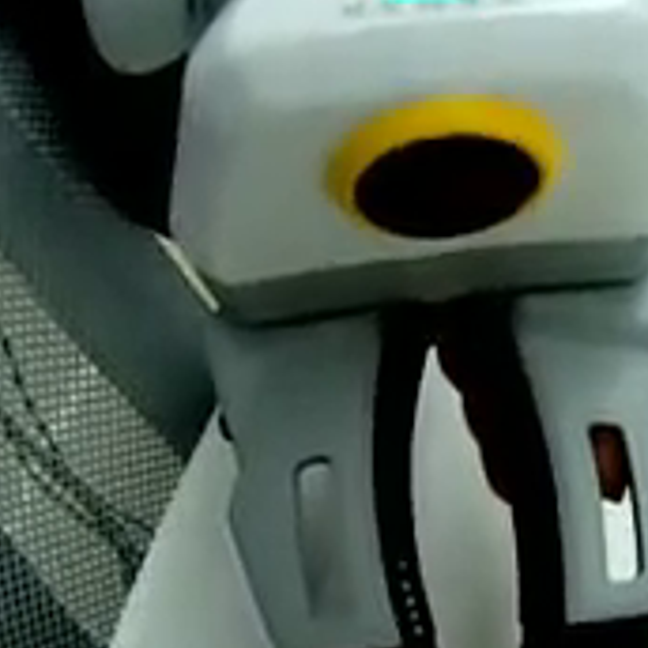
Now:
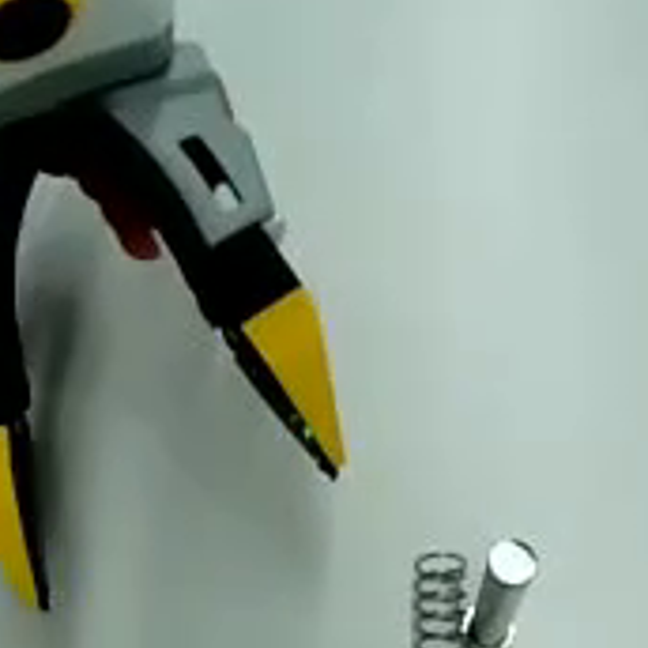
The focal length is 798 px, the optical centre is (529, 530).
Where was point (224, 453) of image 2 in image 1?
out of view
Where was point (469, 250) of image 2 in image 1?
out of view
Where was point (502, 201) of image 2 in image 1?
out of view
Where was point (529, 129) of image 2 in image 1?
out of view
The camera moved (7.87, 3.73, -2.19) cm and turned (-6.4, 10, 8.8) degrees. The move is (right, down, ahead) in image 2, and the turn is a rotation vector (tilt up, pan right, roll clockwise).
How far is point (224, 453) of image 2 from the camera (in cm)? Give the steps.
In image 1: out of view, so can't triangulate
Estimated depth: about 25.0 cm
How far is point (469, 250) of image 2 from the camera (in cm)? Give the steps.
In image 1: out of view, so can't triangulate
Estimated depth: about 30.3 cm
